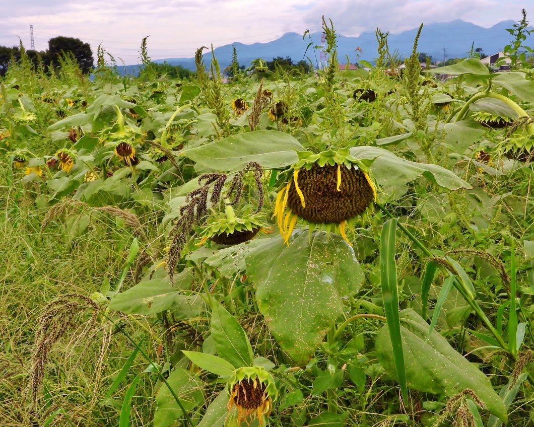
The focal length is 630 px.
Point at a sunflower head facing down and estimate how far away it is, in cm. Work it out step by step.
Position in the image: (323, 191)
Opposite edges: (274, 211), (368, 174)
Size in pixels = sqrt((368 - 274)^2 + (211 - 174)^2) = 101 px
Physical size: about 17.4 cm
Depth = focal length * physical size / size in pixels = 630 * 17.4 / 101 = 108.5 cm
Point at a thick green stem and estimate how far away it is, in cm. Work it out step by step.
Position in the image: (456, 282)
Opposite edges: (378, 203), (507, 347)
Size in pixels = sqrt((507 - 378)^2 + (347 - 203)^2) = 193 px
Physical size: about 38.6 cm
Depth = focal length * physical size / size in pixels = 630 * 38.6 / 193 = 126.0 cm
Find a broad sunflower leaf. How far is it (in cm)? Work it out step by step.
Position in the image: (304, 287)
Opposite edges: (288, 355), (315, 232)
Size in pixels = sqrt((315 - 288)^2 + (355 - 232)^2) = 126 px
Physical size: about 21.1 cm
Depth = focal length * physical size / size in pixels = 630 * 21.1 / 126 = 105.5 cm
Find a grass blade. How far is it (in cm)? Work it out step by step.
Position in the image: (391, 296)
Opposite edges: (385, 223), (404, 399)
Size in pixels = sqrt((404 - 385)^2 + (399 - 223)^2) = 177 px
Physical size: about 29.4 cm
Depth = focal length * physical size / size in pixels = 630 * 29.4 / 177 = 104.6 cm
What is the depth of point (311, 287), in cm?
104.4
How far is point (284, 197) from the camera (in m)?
1.098
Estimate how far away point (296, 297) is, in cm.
103.7
